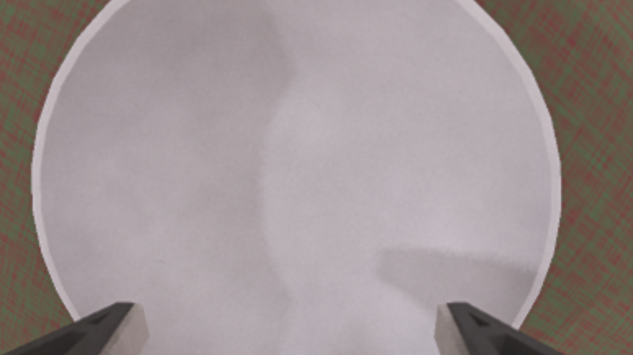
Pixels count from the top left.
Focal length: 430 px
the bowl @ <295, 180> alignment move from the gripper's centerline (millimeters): 0 to the right, then 24 up
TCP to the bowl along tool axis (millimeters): 43
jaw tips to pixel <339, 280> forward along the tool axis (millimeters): 42
